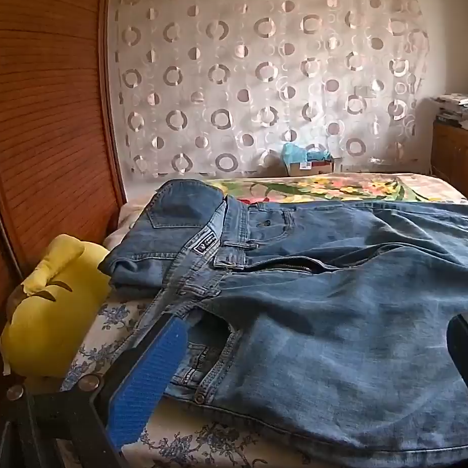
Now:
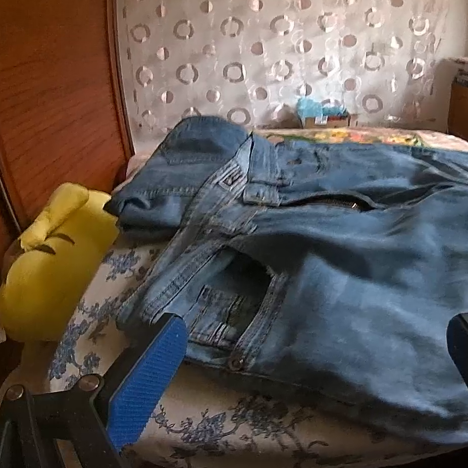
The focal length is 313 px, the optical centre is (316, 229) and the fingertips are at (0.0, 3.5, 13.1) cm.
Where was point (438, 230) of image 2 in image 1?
[376, 291]
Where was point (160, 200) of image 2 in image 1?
[145, 263]
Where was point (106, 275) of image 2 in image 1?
[102, 325]
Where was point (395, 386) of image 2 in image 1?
[318, 421]
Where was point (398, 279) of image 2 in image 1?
[336, 335]
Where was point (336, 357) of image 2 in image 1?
[272, 397]
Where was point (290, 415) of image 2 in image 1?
[240, 439]
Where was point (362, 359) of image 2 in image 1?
[292, 399]
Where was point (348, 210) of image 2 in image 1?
[301, 273]
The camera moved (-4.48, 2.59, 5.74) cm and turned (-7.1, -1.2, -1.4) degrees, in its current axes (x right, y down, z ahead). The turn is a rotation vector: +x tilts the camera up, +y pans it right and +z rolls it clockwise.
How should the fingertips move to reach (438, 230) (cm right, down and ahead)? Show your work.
Match in image 1: (376, 291)
Lens distortion: too large to triangulate
Depth ≈ 28.5 cm
Right of the camera ≈ 11.8 cm
Down from the camera ≈ 0.1 cm
From the fingertips = (right, down, depth) − fingertips = (11.8, 0.1, 28.5) − (0.0, 3.5, 13.1) = (11.8, -3.4, 15.4) cm
Between the fingers? no
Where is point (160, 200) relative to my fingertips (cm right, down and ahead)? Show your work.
Match in image 1: (145, 263)
Lens distortion: too large to triangulate
Depth ≈ 31.8 cm
Right of the camera ≈ -17.4 cm
Down from the camera ≈ -3.3 cm
From the fingertips = (right, down, depth) − fingertips = (-17.4, -3.3, 31.8) − (0.0, 3.5, 13.1) = (-17.4, -6.8, 18.7) cm
Between the fingers? no
